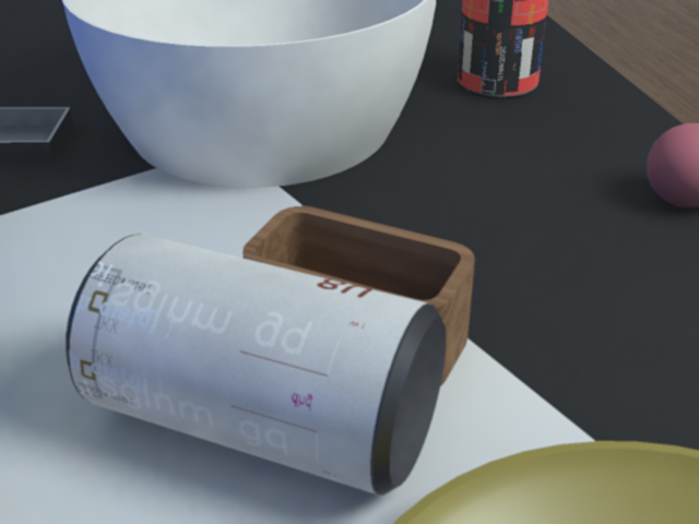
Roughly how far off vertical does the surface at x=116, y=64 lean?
8 deg

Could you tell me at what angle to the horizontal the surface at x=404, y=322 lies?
2 deg

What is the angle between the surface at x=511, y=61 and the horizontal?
90 deg

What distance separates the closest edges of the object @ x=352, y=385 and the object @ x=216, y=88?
0.107 meters

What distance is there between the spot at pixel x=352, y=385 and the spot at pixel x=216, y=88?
0.205 meters

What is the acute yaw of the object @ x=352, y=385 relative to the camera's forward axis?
67 deg

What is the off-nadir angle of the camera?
55 deg

